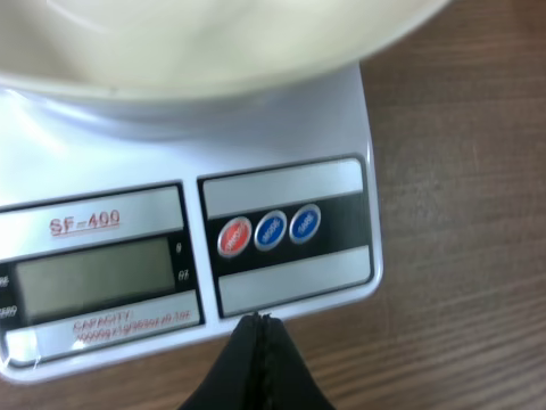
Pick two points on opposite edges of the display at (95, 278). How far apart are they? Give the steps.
True span ≈ 1.9 cm
Endpoints: (90, 250), (100, 303)
Span in pixels = sqrt((100 - 90)^2 + (303 - 250)^2) = 54 px
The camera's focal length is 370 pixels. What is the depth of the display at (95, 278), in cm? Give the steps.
Distance from the camera = focal length * true span / span in pixels = 370 * 1.9 / 54 = 13.0 cm
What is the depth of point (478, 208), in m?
0.189
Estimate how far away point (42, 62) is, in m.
0.101
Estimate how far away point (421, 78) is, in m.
0.183
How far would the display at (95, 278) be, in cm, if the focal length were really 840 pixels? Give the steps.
Distance from the camera = focal length * true span / span in pixels = 840 * 1.9 / 54 = 29.6 cm
